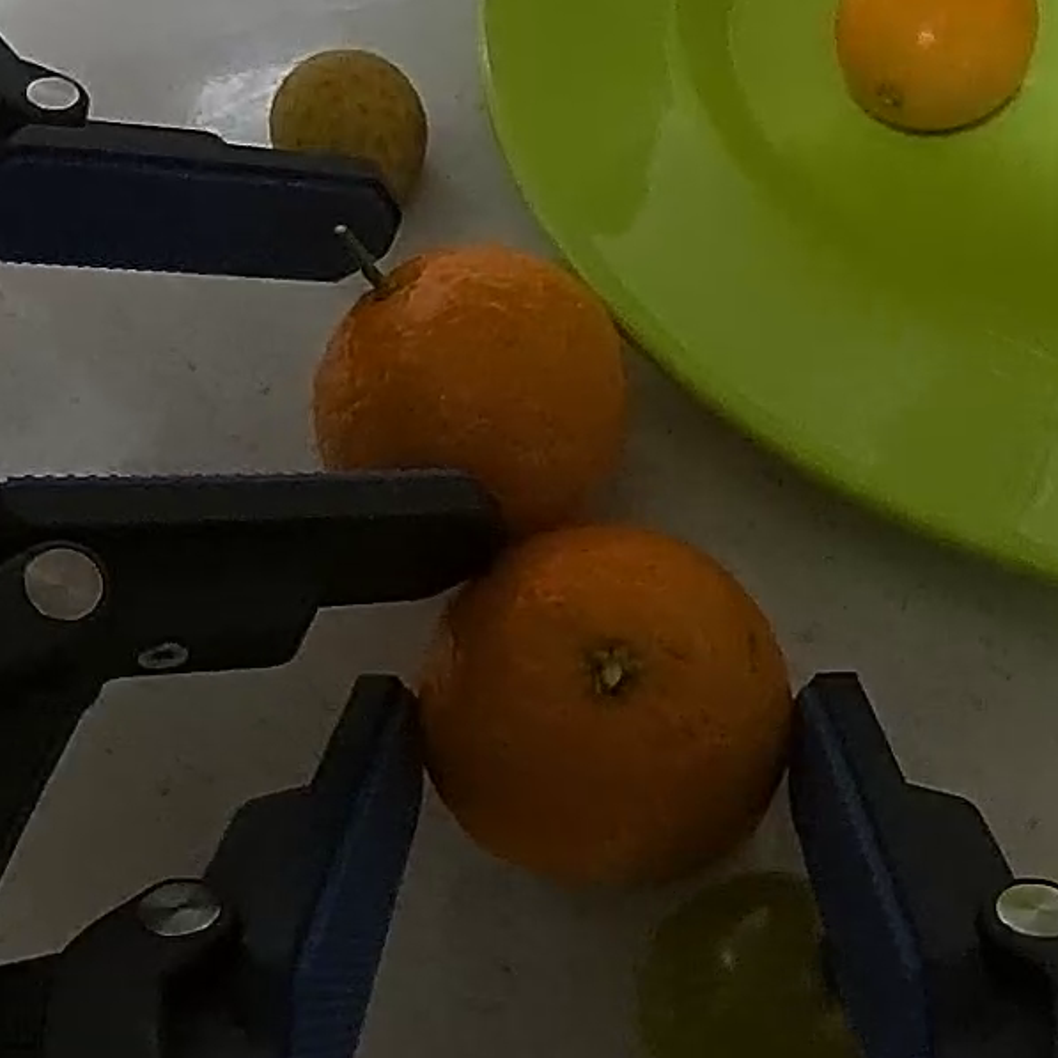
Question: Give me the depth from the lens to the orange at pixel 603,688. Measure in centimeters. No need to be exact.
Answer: 11 cm

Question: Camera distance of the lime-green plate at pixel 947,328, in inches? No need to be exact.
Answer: 6 in

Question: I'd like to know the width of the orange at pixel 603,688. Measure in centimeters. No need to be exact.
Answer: 4 cm

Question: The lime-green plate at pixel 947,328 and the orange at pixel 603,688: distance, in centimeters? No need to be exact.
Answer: 8 cm

